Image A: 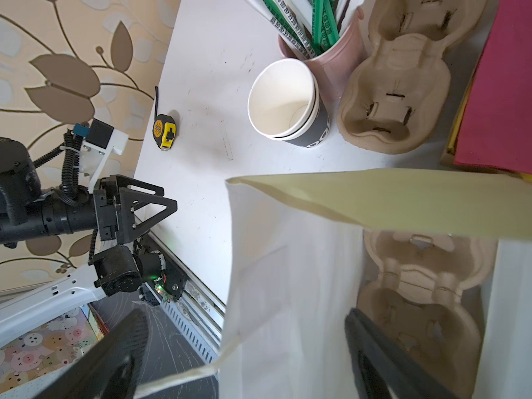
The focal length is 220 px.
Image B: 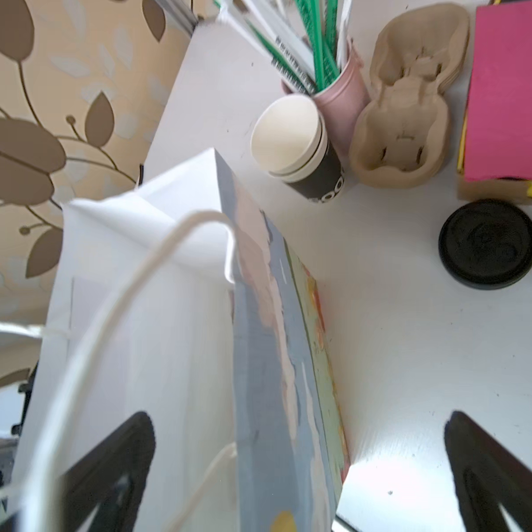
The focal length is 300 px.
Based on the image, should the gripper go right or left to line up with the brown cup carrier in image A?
Right

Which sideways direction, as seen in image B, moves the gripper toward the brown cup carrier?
Right

